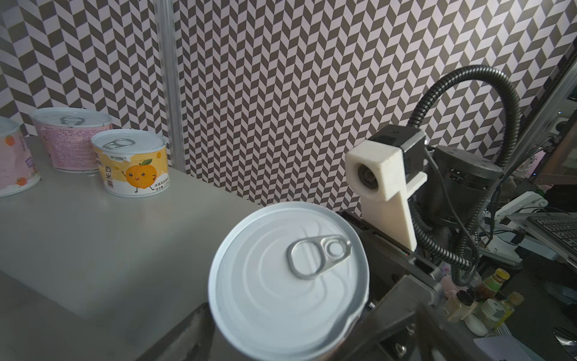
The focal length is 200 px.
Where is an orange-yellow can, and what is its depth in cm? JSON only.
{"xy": [129, 151], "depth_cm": 24.6}
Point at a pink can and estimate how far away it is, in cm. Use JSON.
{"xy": [83, 121], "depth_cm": 27.5}
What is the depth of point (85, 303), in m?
0.16
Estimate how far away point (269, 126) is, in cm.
66.0
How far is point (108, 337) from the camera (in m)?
0.15
